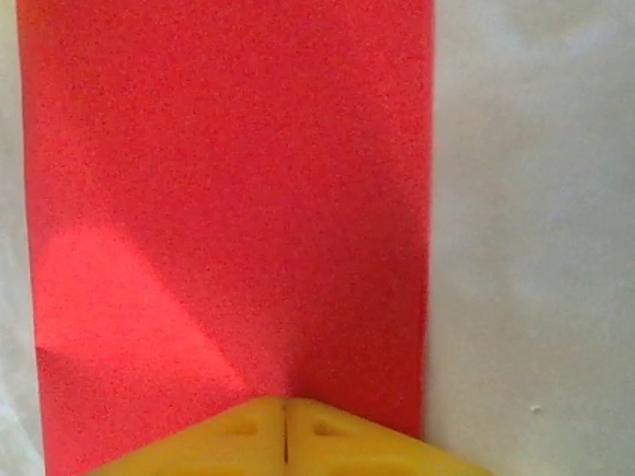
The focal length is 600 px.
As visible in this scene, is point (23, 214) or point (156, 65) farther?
point (23, 214)

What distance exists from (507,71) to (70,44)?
9.0 centimetres

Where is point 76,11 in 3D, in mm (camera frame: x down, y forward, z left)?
(-44, 111, 47)

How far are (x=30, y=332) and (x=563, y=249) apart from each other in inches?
5.55

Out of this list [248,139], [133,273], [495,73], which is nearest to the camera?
[495,73]

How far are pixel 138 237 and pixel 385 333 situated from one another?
5.6 cm

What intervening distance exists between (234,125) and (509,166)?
0.043 metres

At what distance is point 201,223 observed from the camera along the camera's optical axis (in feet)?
0.328

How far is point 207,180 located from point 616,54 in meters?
0.062

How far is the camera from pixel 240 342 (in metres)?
0.100

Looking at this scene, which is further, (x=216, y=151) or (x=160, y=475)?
(x=216, y=151)

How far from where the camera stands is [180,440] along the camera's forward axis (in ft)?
0.250

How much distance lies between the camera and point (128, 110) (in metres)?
0.107

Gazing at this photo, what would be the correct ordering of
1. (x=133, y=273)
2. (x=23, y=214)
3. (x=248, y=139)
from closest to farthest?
1. (x=248, y=139)
2. (x=133, y=273)
3. (x=23, y=214)

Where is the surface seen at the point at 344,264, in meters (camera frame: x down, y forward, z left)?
(0.004, 0.082, -0.004)

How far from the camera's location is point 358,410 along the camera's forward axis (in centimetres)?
8.6

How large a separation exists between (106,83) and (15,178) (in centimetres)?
5.1

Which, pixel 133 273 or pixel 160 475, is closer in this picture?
pixel 160 475

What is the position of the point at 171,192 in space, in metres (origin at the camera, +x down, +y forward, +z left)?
(-0.008, 0.103, 0.026)

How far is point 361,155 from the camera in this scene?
0.251 ft

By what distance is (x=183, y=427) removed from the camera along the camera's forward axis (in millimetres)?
113

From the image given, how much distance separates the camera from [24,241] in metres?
0.148

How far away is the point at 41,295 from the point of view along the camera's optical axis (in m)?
0.146
